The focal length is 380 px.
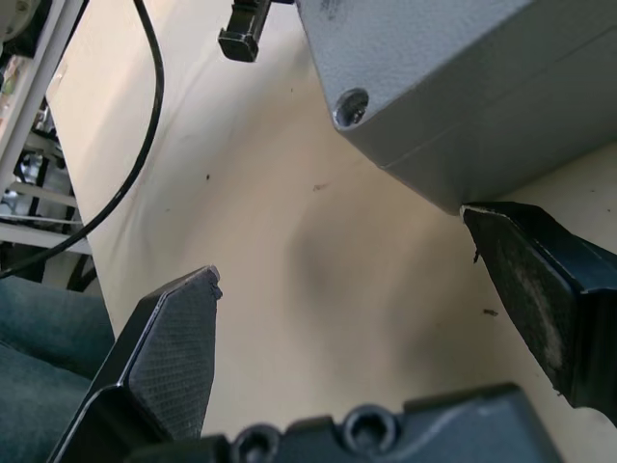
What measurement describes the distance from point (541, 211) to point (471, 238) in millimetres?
27

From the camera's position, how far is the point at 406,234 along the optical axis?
0.372ft

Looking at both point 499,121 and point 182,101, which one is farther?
point 182,101

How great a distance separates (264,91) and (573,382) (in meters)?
0.17

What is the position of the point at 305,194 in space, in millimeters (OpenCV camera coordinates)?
(-2, -13, 149)

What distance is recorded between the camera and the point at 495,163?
3.43 inches

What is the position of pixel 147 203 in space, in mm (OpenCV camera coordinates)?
(-105, -16, 246)

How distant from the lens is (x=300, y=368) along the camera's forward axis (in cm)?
12.3

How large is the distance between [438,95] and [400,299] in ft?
0.20

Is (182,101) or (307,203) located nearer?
(307,203)

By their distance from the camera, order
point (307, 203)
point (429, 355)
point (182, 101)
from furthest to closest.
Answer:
point (182, 101) → point (307, 203) → point (429, 355)

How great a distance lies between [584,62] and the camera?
67 mm

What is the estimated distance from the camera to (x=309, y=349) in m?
0.12

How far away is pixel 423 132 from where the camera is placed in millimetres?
71

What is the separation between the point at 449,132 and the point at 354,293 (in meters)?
0.06

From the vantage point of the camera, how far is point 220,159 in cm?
20.3

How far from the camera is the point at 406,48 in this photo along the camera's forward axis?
2.53 inches

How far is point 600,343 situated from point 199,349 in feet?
0.25

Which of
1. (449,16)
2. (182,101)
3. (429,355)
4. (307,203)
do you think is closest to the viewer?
(449,16)

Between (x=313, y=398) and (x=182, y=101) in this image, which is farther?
(x=182, y=101)

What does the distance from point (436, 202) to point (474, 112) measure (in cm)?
3.3

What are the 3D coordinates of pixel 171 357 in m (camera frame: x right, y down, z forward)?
(-0.027, 0.026, 0.074)

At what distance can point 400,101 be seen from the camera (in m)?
0.06
